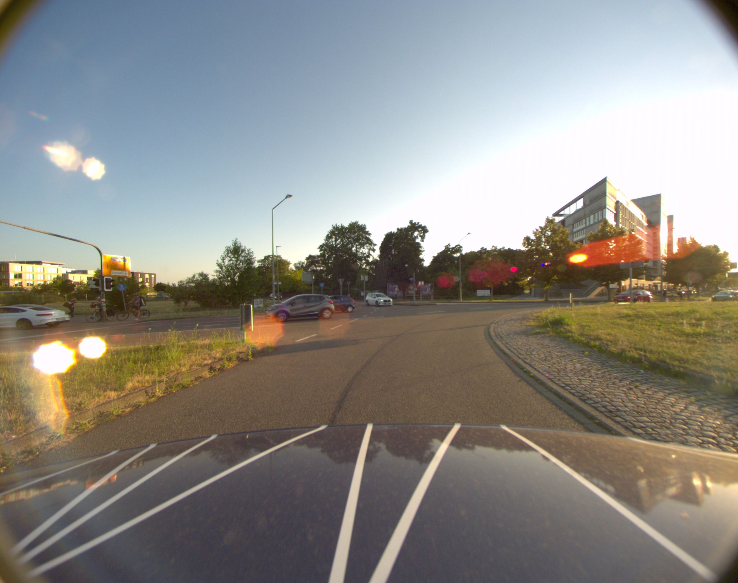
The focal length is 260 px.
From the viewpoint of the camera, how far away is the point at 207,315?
19959mm

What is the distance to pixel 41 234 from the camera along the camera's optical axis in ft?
47.8

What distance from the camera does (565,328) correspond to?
28.4 feet

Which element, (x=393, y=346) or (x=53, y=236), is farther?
(x=53, y=236)

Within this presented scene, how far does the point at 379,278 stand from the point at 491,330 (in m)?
42.4

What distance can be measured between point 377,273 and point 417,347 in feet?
167

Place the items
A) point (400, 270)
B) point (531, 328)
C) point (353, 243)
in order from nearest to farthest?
point (531, 328)
point (400, 270)
point (353, 243)

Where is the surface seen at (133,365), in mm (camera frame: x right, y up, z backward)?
(-5024, -1507, -5504)

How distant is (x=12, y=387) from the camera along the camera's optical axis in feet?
13.9

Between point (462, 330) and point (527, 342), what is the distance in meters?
3.07

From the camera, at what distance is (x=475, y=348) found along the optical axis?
7.21 meters

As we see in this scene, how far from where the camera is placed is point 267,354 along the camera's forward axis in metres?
7.13

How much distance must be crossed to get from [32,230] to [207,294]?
13.0 meters

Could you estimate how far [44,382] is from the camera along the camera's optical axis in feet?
14.7

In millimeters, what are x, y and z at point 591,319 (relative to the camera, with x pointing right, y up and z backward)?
(9487, -1058, -11102)

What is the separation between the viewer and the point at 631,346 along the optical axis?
594 cm

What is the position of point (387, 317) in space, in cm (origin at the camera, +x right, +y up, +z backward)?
(111, -149, -1682)

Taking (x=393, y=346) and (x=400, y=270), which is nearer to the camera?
(x=393, y=346)

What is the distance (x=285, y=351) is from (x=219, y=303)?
2589 centimetres

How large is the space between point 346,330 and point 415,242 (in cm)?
4095

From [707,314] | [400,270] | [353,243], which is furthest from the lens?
[353,243]

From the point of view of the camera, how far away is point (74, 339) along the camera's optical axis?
11.0 m
